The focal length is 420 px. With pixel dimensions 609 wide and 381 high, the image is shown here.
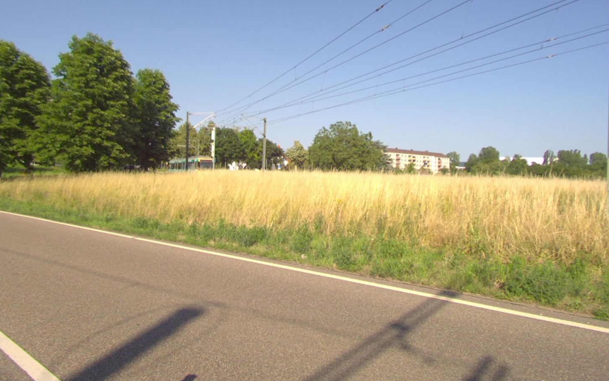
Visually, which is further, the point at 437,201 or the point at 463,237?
the point at 437,201

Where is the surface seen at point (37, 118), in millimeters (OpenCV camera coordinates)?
(-20950, -5467, 31381)

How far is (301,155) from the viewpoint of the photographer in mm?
59349

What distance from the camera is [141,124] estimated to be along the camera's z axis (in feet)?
116

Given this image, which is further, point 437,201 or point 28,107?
point 28,107

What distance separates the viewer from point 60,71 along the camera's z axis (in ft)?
93.6

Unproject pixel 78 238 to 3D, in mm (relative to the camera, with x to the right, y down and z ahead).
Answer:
(-5115, 1056, 9250)

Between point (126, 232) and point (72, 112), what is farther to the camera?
point (72, 112)

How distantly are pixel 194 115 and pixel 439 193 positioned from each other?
3806 cm

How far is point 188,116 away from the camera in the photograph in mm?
43624

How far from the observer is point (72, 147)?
27570 millimetres

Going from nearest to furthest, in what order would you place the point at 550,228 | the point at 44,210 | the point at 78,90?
the point at 550,228
the point at 44,210
the point at 78,90

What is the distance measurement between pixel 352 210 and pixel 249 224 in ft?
8.75

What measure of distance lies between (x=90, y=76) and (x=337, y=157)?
55.5 meters

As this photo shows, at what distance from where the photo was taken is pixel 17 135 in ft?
100

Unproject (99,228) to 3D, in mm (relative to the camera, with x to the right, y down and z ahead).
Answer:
(-5356, 950, 10691)

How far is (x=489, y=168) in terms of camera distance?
9.77 m

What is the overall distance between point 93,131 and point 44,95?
24.9 feet

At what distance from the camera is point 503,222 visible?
23.4ft

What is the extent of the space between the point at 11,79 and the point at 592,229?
1495 inches

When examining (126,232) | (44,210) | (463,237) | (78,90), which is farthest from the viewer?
(78,90)

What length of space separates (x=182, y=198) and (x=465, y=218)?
8.03 m

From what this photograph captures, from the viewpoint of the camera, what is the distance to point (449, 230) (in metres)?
7.49
